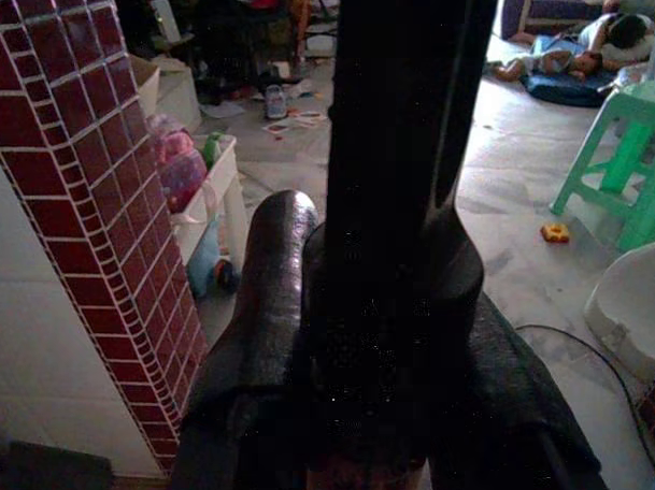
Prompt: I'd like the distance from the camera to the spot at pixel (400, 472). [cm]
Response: around 7.0 cm

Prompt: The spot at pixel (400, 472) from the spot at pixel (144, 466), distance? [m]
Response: around 0.852 m

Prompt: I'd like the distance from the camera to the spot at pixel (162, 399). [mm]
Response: around 626 mm

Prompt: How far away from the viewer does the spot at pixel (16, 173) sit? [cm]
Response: around 41.8 cm

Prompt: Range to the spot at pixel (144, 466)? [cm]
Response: around 77.0 cm

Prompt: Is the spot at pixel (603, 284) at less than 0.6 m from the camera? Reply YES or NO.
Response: NO

